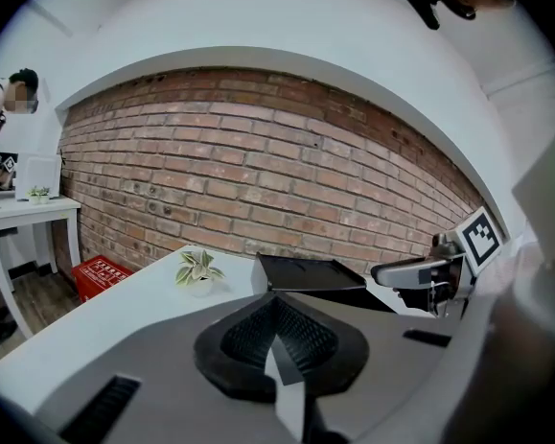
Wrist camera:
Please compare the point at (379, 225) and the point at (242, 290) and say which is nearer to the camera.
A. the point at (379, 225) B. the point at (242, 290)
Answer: B
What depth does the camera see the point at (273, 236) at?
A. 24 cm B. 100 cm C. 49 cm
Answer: C
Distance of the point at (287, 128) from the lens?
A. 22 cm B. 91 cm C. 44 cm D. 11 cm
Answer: C
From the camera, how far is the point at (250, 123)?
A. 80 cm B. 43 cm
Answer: B
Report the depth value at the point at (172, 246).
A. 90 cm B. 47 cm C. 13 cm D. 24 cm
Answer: B
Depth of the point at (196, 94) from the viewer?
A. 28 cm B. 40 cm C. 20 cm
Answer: B
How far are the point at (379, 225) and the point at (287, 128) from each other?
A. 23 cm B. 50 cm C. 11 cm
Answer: B
